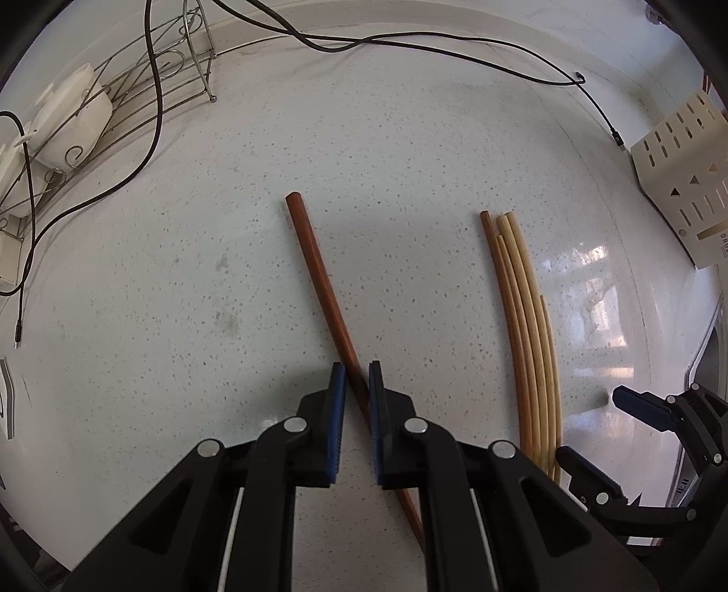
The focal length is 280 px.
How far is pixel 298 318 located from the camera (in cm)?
13.6

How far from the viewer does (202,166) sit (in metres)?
0.147

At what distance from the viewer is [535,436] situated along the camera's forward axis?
0.413 feet

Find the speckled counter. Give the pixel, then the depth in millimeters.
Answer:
(387, 150), 154 millimeters

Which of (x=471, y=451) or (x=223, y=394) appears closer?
(x=471, y=451)

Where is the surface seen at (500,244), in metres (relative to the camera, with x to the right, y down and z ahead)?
(0.080, -0.035, 0.144)

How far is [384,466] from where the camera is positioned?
2.61 inches

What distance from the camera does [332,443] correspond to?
0.072 metres

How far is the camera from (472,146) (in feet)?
0.519

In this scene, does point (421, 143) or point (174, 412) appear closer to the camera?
point (174, 412)

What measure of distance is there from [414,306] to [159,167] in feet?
0.661

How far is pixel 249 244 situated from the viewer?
0.140m

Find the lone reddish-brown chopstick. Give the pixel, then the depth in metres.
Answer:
(319, 278), 0.137 metres

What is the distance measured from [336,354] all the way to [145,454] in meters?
0.142

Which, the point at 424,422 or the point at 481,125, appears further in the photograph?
the point at 481,125

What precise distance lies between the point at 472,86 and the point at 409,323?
0.697 feet

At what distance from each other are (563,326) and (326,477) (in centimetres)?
16.0

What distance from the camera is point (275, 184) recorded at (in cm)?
14.6

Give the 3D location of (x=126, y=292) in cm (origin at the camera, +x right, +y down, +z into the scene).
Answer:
(-14.9, -0.9, 13.2)
